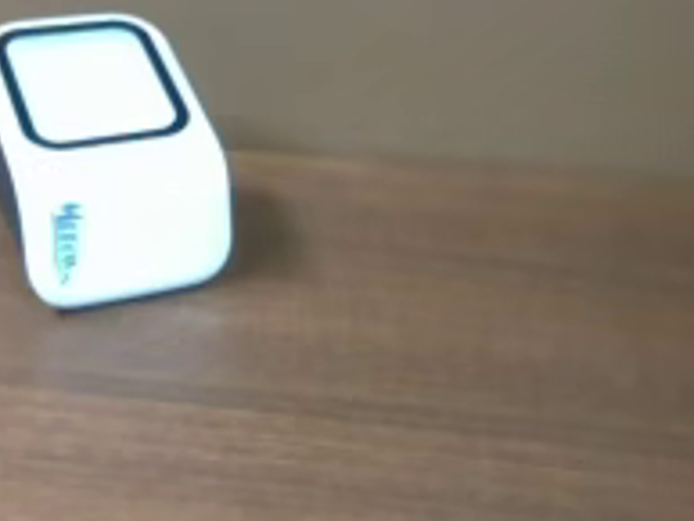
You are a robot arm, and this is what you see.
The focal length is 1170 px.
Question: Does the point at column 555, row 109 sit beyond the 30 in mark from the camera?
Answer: no

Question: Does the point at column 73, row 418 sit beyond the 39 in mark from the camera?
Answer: no

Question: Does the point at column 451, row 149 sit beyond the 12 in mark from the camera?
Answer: yes

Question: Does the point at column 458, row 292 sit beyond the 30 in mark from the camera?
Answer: no

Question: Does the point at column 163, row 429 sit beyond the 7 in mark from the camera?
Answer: yes

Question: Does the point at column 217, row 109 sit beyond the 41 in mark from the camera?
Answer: no

